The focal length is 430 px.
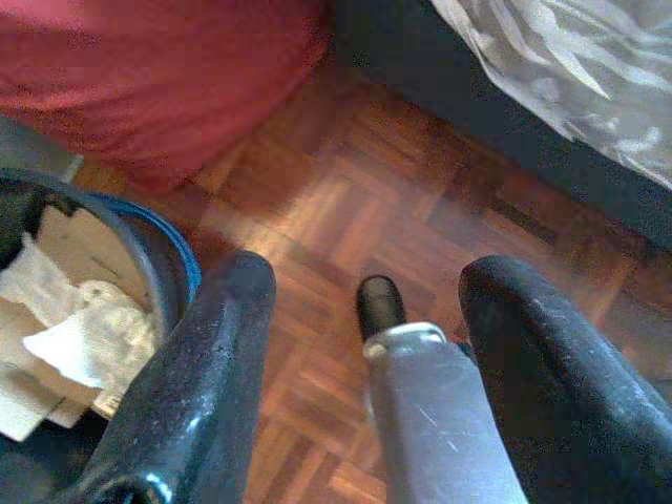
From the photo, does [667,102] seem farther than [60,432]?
No

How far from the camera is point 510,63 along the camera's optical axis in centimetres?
41.6

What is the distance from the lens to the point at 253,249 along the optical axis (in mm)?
640

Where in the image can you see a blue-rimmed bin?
(159,247)

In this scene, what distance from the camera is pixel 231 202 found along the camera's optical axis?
642 millimetres

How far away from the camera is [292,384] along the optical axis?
0.636m

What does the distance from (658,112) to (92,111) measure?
53.0cm

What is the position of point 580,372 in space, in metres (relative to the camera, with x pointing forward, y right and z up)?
(0.060, 0.035, -0.017)

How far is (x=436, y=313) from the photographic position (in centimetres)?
64.6

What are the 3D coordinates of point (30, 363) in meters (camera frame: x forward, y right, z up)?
(0.470, -0.338, -0.126)

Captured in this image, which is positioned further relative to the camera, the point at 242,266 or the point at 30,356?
the point at 30,356

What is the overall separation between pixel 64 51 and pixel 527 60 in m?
0.402

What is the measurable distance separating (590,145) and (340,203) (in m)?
0.334

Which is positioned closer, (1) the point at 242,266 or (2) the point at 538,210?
(1) the point at 242,266

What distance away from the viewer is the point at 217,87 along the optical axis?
0.491 m

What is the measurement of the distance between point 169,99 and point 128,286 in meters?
0.209

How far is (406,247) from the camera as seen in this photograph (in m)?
0.649

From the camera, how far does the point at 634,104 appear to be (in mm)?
387
